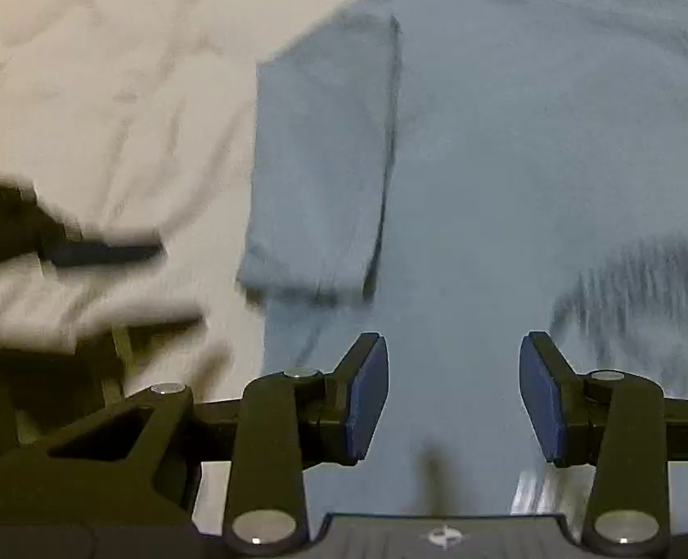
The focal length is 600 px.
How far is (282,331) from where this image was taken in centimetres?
25.5

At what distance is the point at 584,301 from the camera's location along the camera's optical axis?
214 millimetres

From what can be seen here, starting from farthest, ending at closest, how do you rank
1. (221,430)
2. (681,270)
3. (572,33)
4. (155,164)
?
(155,164)
(572,33)
(681,270)
(221,430)

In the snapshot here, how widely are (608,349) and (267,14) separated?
298 millimetres

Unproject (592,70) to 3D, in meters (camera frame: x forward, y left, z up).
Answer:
(0.255, -0.114, 0.096)

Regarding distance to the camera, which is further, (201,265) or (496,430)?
(201,265)

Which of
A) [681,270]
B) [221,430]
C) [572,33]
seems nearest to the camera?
[221,430]

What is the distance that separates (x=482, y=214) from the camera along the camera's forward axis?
9.83 inches

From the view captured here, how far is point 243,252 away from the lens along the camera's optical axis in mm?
288

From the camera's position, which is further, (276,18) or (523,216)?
(276,18)

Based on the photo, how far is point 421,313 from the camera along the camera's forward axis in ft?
0.786

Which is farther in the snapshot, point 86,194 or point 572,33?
point 86,194

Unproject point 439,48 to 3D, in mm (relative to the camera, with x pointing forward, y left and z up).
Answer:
(296, -47, 118)

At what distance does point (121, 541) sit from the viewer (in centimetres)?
5.8

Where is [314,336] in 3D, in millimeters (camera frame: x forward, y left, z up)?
(249, 12, -23)

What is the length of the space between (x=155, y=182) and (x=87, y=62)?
0.176 meters

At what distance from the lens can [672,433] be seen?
0.083 meters

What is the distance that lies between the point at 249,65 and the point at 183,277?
140mm

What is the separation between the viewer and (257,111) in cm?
33.0

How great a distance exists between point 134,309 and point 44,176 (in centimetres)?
16.4

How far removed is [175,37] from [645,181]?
1.092ft

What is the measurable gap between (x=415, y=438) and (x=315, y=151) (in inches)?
5.96

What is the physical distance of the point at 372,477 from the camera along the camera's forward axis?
0.211 m
